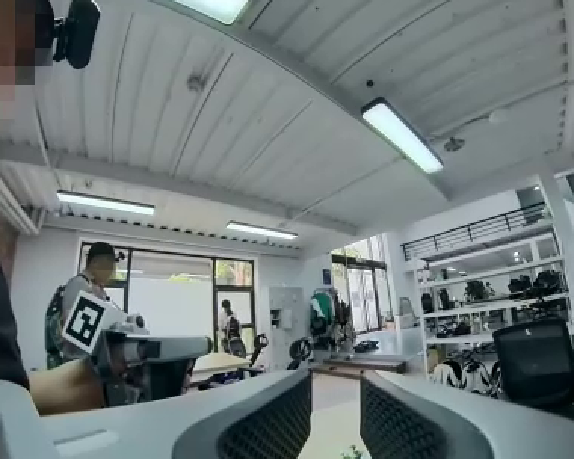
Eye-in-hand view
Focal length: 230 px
<question>What depth would a depth sensor at the camera report for pixel (345,110) in m? No need to be exact.</question>
<answer>1.6</answer>
<question>Give me the depth of pixel (464,92). In m, please. No need to be exact.</question>
<answer>1.5</answer>
<question>How distant is pixel (520,177) from pixel (333,213) in m? No need to be exact.</question>
<answer>3.0</answer>
